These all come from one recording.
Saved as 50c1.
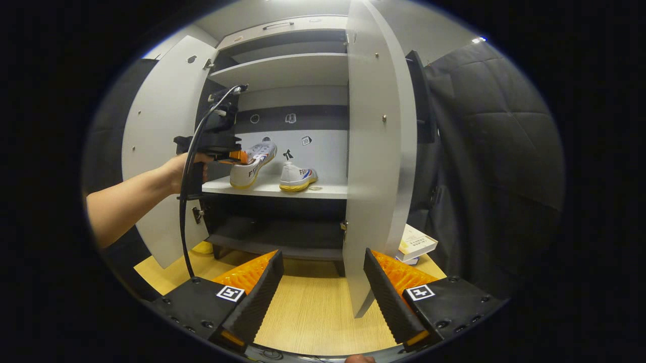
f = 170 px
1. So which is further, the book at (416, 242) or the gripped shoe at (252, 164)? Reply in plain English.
Given the book at (416, 242) and the gripped shoe at (252, 164), the farther one from the lens is the book.
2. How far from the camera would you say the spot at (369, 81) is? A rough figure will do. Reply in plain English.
The distance between the lens and the spot at (369, 81) is 16 cm.
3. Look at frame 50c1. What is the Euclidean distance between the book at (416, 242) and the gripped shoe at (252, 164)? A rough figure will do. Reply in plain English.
The direct distance between the book at (416, 242) and the gripped shoe at (252, 164) works out to 61 cm.
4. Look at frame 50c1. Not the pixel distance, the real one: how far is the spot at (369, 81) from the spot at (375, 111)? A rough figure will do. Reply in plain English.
The estimated distance from the spot at (375, 111) to the spot at (369, 81) is 6 cm.
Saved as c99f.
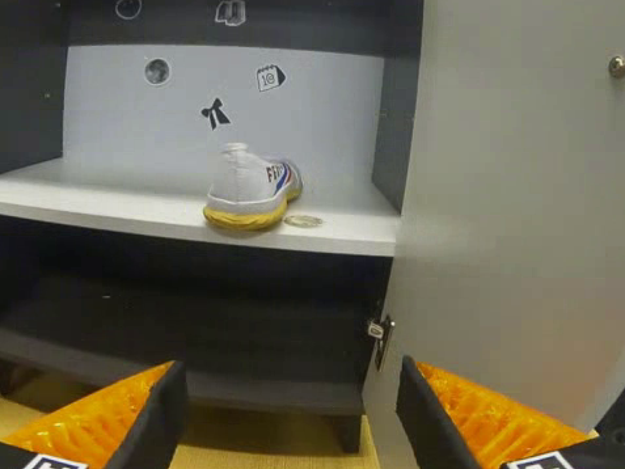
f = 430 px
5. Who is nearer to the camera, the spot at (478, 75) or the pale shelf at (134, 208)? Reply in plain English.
Between the pale shelf at (134, 208) and the spot at (478, 75), the nearer to the camera turns out to be the spot at (478, 75).
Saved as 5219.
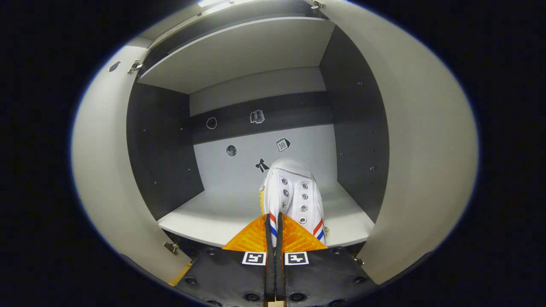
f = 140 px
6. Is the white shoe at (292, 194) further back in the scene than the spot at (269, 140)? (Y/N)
N.
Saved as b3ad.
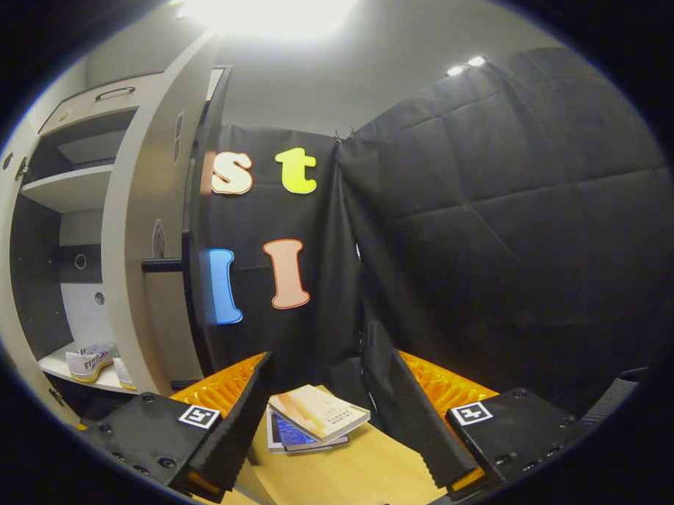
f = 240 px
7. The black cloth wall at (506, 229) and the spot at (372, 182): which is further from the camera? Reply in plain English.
Between the spot at (372, 182) and the black cloth wall at (506, 229), the one that lies farther from the camera is the spot at (372, 182).
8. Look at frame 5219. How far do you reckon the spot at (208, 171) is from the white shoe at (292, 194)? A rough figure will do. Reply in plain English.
The actual distance between the spot at (208, 171) and the white shoe at (292, 194) is close to 38 cm.
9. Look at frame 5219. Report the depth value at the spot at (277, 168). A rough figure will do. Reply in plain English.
The photo places the spot at (277, 168) at a depth of 16 cm.
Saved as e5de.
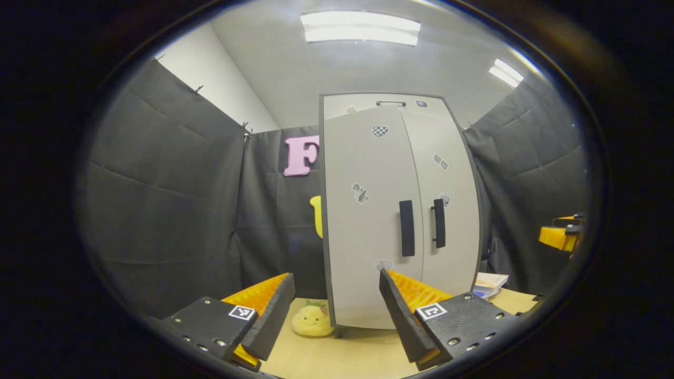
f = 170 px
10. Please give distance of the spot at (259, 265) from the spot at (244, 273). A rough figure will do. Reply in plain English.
The spot at (259, 265) and the spot at (244, 273) are 14 cm apart.
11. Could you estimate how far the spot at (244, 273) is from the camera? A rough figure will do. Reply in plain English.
Seen from the camera, the spot at (244, 273) lies at a depth of 80 cm.
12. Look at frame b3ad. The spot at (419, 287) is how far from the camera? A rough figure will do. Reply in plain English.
From where the picture was taken, the spot at (419, 287) is about 74 cm away.
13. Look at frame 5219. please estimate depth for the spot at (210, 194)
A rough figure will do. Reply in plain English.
The camera sees the spot at (210, 194) at a depth of 42 cm.
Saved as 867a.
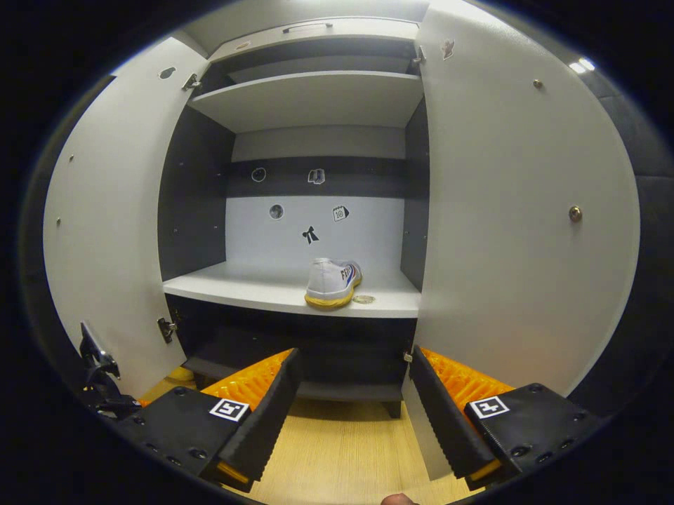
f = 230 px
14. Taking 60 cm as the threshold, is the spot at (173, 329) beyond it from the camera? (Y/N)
N.
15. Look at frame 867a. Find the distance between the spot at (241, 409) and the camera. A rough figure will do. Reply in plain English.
Measured from the camera, the spot at (241, 409) is 6 cm away.
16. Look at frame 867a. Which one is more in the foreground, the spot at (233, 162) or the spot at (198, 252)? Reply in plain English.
Comparing the spot at (233, 162) and the spot at (198, 252), the smaller distance from the camera belongs to the spot at (198, 252).
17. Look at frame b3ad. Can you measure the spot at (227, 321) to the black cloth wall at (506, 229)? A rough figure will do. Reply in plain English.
The black cloth wall at (506, 229) lies at a distance from the spot at (227, 321) of about 92 cm.
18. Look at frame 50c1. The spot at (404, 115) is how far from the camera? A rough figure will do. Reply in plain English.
The spot at (404, 115) lies at roughly 9 cm from the camera.
